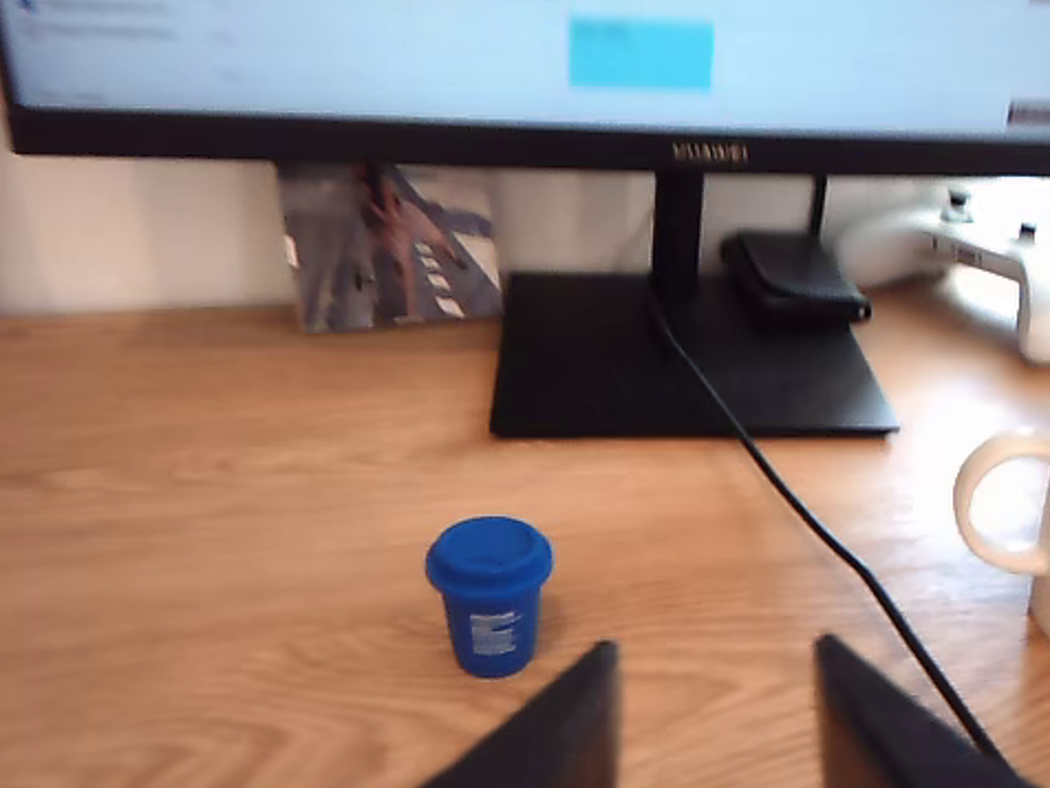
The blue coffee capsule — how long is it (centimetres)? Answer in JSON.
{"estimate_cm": 5}
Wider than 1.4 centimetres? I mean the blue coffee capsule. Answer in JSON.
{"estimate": true}
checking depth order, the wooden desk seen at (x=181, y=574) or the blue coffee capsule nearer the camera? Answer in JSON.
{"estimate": "blue coffee capsule"}
